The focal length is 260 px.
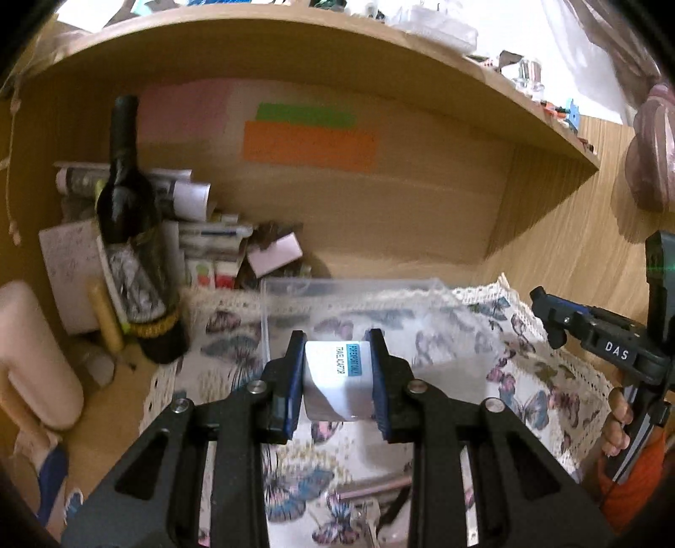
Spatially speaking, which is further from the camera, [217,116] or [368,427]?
[217,116]

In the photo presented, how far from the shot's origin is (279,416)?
0.065 metres

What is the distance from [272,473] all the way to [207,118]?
1.423 feet

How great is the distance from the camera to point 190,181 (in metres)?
0.229

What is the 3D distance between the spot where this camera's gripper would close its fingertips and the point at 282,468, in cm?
15.0

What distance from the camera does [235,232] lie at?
290 millimetres

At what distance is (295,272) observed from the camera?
38.4cm

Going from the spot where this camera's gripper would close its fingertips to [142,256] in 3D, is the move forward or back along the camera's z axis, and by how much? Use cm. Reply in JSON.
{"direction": "forward", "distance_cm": 5.8}

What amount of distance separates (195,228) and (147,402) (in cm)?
21.0

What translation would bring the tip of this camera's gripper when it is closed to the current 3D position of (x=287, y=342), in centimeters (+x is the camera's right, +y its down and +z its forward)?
(-6.3, 5.5, 18.6)

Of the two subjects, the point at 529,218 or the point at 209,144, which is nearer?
the point at 209,144

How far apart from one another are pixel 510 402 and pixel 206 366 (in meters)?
0.385

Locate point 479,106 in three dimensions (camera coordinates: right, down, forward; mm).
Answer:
(171, -200, 230)

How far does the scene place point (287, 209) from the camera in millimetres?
394

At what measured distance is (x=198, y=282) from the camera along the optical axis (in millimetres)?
291

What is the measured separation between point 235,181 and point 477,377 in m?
0.449

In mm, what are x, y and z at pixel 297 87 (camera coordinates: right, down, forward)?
(-58, -266, 300)

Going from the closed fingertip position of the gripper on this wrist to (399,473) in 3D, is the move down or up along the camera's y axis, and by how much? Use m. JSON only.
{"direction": "down", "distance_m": 0.151}

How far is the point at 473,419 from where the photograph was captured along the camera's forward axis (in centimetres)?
6.1

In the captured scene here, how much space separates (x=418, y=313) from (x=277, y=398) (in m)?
0.377

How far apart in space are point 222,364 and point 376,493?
0.685 ft

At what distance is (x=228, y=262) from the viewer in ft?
0.988

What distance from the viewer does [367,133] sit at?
0.360 m

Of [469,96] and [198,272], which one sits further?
[198,272]

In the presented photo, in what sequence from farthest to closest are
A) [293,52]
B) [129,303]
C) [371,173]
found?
[371,173], [129,303], [293,52]

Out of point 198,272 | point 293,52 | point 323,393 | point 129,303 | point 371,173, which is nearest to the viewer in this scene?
point 323,393

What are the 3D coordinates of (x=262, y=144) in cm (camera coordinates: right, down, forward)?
(-11.0, -18.6, 33.4)
